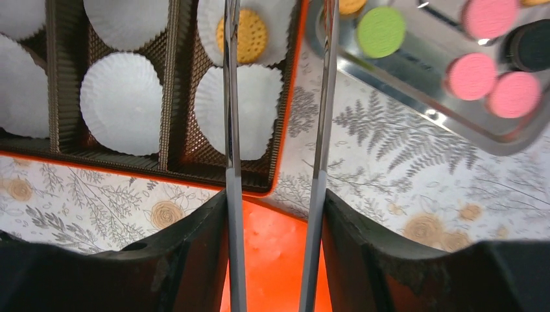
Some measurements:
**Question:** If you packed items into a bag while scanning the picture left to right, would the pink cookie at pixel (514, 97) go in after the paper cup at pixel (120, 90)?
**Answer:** yes

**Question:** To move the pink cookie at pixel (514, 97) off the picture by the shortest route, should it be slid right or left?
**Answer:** right

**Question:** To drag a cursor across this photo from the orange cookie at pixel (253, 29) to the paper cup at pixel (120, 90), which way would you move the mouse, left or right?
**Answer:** left

